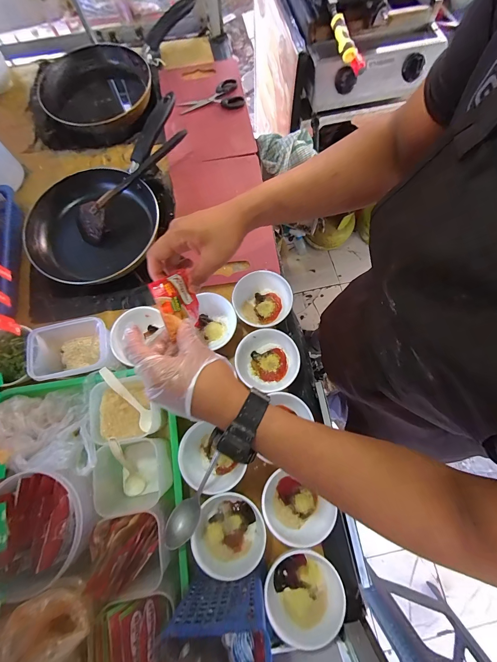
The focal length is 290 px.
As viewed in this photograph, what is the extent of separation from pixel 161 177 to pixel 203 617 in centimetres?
67.7

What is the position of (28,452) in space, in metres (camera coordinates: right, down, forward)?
(-0.284, 0.157, 0.369)

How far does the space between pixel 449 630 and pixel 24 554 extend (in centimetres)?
147.7

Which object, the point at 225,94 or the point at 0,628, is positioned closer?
the point at 0,628

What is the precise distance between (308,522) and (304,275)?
1.252 metres

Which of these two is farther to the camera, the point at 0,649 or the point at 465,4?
the point at 465,4

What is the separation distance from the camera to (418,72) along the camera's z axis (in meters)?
0.763

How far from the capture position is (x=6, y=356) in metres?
0.439

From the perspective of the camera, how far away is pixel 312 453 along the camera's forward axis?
0.903 feet

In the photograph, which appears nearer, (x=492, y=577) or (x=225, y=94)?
(x=492, y=577)

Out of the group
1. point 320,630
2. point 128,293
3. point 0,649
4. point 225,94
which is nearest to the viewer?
point 0,649

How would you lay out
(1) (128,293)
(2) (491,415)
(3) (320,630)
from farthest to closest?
(1) (128,293) → (3) (320,630) → (2) (491,415)

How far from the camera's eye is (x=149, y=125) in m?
0.513

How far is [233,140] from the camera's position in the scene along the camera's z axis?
1.948 feet

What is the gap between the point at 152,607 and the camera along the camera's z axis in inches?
12.62

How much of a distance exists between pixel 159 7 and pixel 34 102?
0.376m

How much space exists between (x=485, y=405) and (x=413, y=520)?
0.122m

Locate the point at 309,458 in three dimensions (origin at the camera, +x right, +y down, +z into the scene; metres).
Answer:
(0.059, 0.123, 0.276)

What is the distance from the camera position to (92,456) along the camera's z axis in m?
0.354

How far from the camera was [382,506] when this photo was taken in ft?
0.827

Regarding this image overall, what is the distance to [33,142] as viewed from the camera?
0.604 meters

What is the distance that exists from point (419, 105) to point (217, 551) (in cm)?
61.2

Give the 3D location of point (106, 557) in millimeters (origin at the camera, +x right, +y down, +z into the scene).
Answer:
(-159, 254, 321)
